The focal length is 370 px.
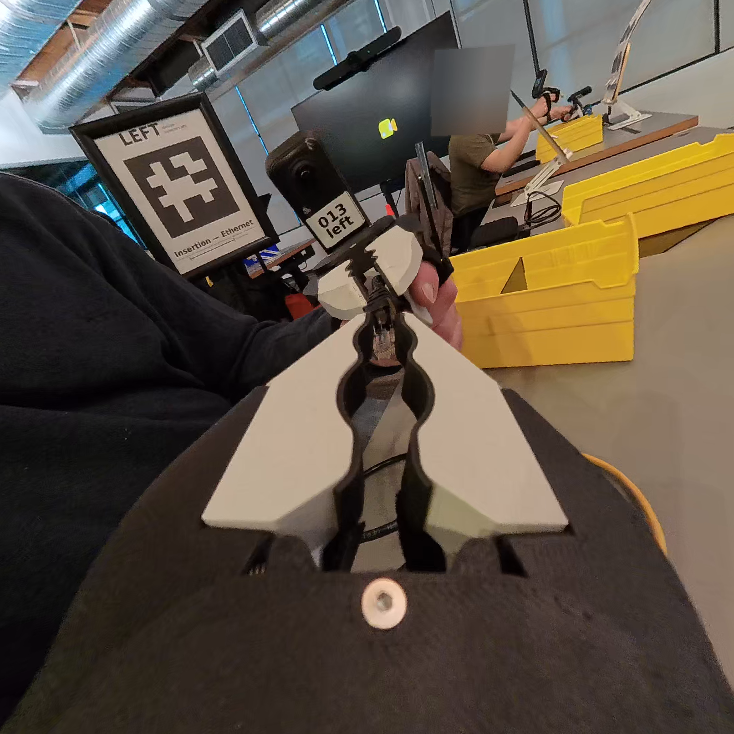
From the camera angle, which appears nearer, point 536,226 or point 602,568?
point 602,568

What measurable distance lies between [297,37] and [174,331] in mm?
5673

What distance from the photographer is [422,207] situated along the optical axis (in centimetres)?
215.4

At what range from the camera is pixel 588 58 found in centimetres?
362.2

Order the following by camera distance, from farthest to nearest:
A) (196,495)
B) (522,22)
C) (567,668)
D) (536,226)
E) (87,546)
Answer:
(522,22) → (536,226) → (87,546) → (196,495) → (567,668)

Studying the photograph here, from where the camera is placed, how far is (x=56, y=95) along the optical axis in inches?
143.36

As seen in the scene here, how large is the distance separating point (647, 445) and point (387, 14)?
540.8 centimetres

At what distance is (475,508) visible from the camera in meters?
0.066

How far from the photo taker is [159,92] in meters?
4.922

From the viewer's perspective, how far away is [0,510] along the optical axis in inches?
9.85

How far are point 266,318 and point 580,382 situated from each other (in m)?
2.528

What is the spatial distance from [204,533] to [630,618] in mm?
66

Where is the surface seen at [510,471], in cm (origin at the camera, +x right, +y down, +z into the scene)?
(2.9, 2.0, 7.3)

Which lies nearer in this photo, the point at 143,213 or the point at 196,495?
the point at 196,495

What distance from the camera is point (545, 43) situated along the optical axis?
3.677 metres

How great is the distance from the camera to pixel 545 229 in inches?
36.50

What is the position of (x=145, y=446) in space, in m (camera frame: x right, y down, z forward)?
(-0.188, 0.066, 0.325)
